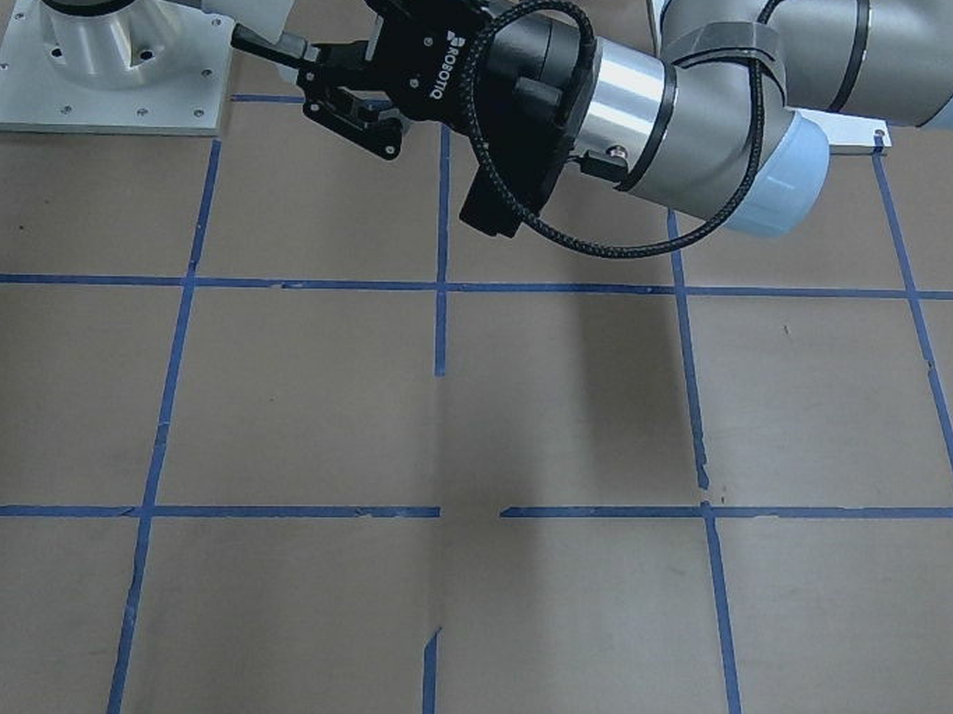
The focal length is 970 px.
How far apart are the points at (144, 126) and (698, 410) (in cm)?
65.6
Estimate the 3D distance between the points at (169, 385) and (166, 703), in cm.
28.8
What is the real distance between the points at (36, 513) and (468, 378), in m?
0.392
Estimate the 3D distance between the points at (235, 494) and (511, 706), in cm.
30.0
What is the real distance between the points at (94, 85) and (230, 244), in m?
0.254
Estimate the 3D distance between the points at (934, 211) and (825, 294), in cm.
17.3
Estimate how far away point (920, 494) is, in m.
0.879
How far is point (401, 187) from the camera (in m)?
1.028
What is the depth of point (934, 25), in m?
0.581
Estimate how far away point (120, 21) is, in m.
1.016
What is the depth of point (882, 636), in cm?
81.6
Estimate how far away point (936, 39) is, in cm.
58.1
